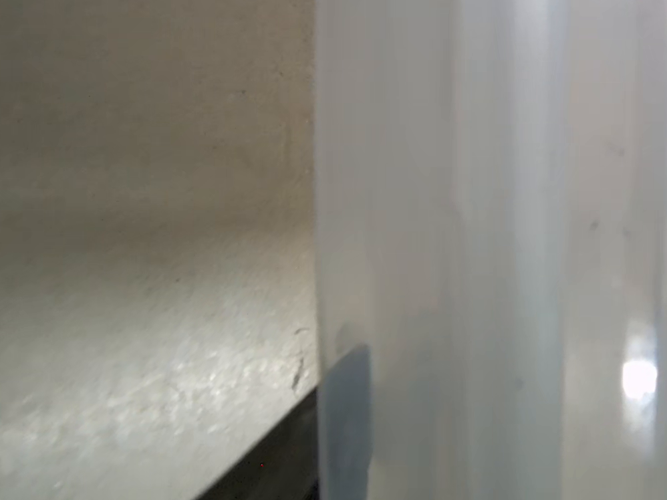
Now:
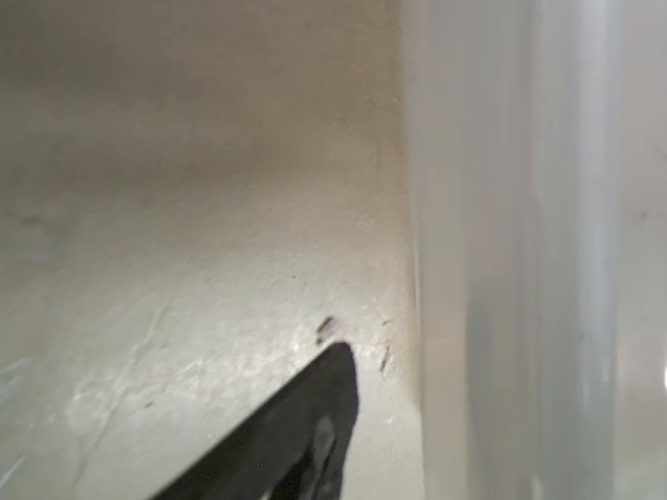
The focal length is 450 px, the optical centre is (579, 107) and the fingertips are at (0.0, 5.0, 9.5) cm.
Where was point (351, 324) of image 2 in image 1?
[253, 335]
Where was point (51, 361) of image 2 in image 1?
out of view
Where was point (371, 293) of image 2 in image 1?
[281, 296]
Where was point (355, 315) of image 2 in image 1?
[259, 324]
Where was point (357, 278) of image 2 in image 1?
[261, 279]
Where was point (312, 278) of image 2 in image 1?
[202, 282]
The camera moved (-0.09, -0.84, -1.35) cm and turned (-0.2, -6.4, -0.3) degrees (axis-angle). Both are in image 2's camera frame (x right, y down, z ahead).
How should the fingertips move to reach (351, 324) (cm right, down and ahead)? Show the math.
Same point in image 1: (253, 335)
Lens distortion: small
Corrected for the turn = (253, 335) rotated by (0.2, 6.4, 0.3) degrees = (324, 316)
Shift in x = 324 - 351 = -27 px
Pixels from centre = 324 - 579 = -255 px
Depth = (focal length · move right - pixels from centre · move ahead) / shift = (450 · (-0.09) - (-255) · (-1.35)) / (-27) = (-40.5 - 344.25) / (-27) = -384.75 / (-27) = 14.2 cm
Right of the camera ≈ -7.2 cm
Down from the camera ≈ 6.4 cm
Offset = (right, down, depth) - fingertips = (-7.2, 6.4, 14.2) - (0.0, 5.0, 9.5) = (-7.2, 1.4, 4.7) cm
Between the fingers? no
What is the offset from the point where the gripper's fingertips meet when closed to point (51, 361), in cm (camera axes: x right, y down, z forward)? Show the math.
Same point in image 1: out of view, so can't triangulate
Depth ≈ 10.6 cm
Right of the camera ≈ -12.5 cm
Down from the camera ≈ 5.7 cm
Offset = (right, down, depth) - fingertips = (-12.5, 5.7, 10.6) - (0.0, 5.0, 9.5) = (-12.5, 0.7, 1.1) cm
Between the fingers? no
